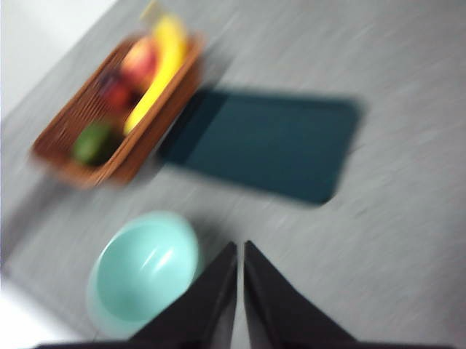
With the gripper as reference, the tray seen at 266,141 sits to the right.
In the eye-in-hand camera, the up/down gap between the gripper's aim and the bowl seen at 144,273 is 177 millimetres down.
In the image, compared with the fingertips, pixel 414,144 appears higher.
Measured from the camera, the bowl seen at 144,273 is 385 millimetres away.
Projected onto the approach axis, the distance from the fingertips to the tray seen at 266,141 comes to 314 millimetres.
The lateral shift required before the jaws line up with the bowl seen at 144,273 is 111 millimetres left.
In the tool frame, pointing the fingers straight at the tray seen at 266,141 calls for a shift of 37 millimetres right and 45 millimetres down.
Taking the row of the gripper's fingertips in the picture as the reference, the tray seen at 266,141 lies above it.
